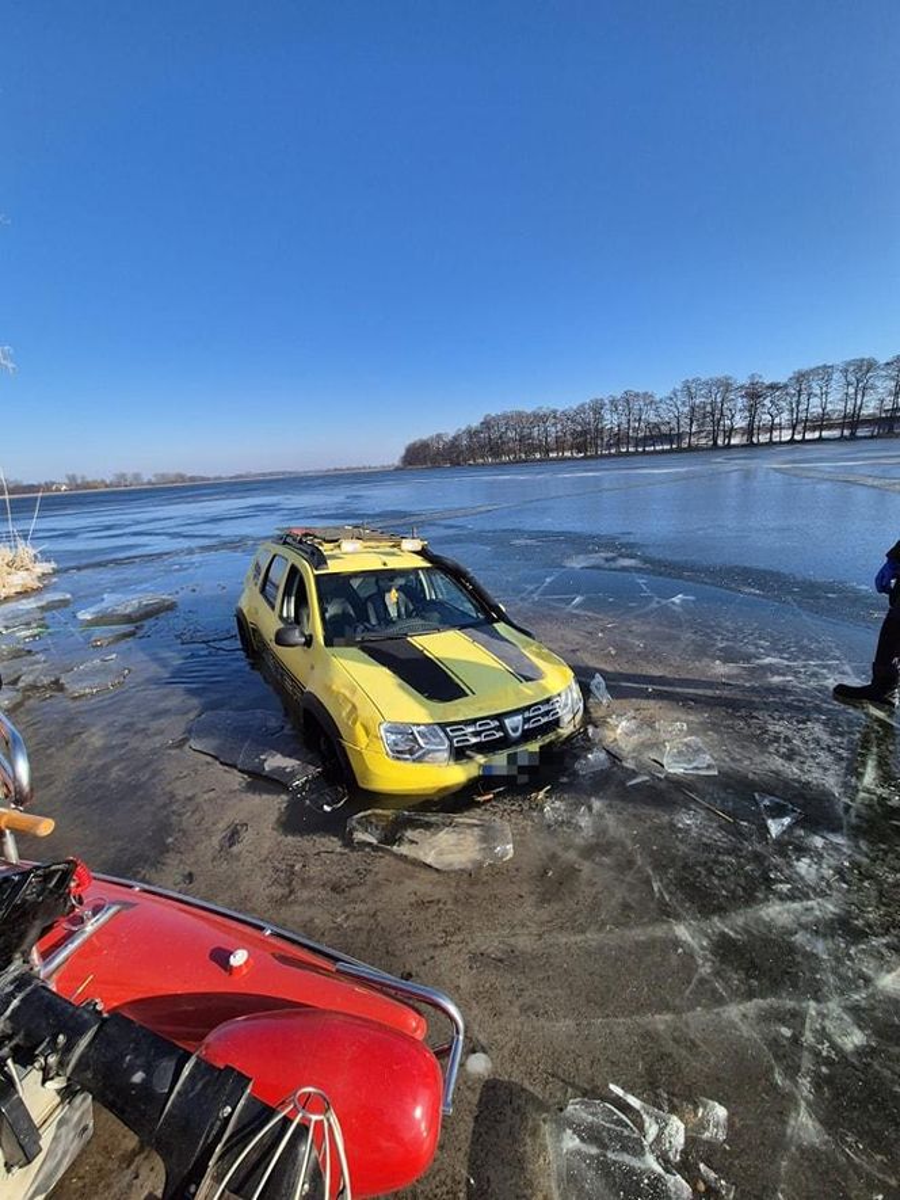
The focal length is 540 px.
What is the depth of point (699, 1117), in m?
2.027
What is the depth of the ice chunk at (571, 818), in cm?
379.9
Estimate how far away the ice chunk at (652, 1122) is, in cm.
199.4
